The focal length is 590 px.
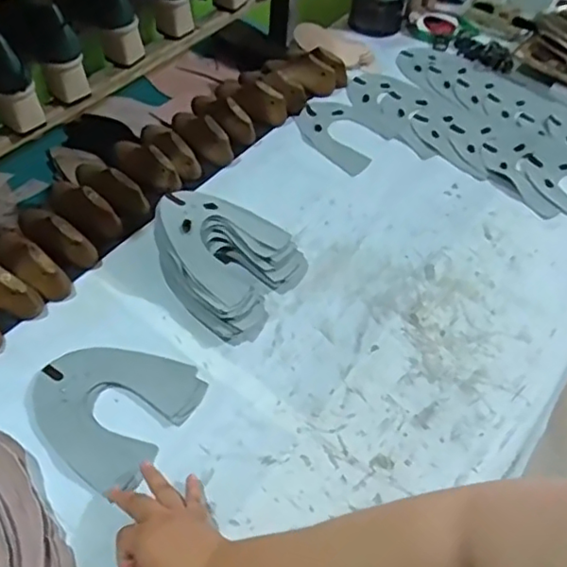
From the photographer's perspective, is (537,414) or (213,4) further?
(213,4)

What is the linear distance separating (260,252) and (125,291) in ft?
0.606

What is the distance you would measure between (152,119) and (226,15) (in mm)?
263

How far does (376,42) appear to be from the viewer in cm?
113.1

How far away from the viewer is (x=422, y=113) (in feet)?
3.456

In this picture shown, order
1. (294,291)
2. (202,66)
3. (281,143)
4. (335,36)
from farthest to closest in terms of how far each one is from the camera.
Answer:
(202,66), (335,36), (281,143), (294,291)

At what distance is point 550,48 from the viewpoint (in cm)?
109.9

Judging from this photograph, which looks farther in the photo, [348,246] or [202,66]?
[202,66]

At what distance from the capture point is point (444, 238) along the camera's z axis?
0.880 metres

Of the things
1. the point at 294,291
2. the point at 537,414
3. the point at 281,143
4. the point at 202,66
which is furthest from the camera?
the point at 202,66

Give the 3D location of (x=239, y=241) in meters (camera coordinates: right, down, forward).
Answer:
(-0.059, -0.056, 0.799)

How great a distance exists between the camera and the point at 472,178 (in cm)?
95.8

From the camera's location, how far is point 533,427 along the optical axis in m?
0.706

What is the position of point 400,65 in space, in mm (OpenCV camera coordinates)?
(223, -416, 1134)

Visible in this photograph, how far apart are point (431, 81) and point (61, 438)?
0.877 meters

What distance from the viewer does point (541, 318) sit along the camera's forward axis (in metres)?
0.809

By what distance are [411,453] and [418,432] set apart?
0.027 m

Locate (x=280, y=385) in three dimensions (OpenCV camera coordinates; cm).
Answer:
(-0.4, 12.4, 72.4)

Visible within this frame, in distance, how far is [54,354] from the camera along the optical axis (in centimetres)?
71.4

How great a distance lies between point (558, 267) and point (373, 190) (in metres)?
0.293

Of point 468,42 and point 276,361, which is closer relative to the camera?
point 276,361

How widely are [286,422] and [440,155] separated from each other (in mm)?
537

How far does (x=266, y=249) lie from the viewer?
80.1 centimetres
